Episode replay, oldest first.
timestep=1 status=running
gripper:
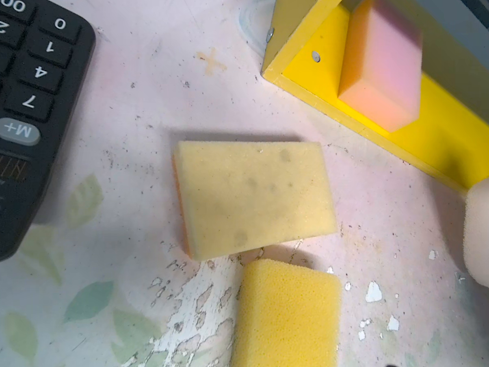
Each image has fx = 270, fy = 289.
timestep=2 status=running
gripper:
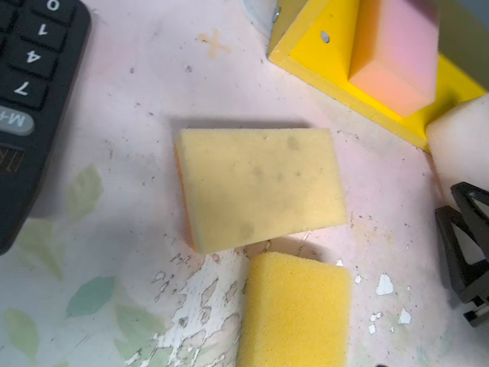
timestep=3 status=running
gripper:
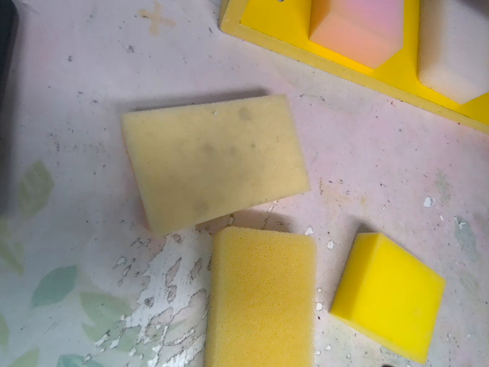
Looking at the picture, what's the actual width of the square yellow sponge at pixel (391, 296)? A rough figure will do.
9 cm
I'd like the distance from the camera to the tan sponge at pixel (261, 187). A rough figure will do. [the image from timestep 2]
18 cm
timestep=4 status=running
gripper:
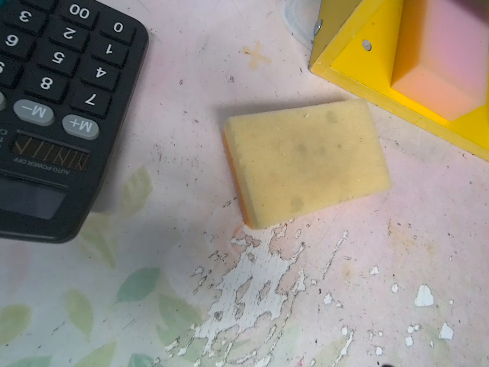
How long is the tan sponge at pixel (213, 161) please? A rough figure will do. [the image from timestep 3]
11 cm
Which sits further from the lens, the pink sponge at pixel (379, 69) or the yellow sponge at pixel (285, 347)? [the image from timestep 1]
the pink sponge
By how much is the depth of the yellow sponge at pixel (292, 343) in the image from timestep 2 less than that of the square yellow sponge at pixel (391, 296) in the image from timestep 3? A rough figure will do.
5 cm
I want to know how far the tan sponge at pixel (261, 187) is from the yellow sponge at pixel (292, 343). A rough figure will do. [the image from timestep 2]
9 cm
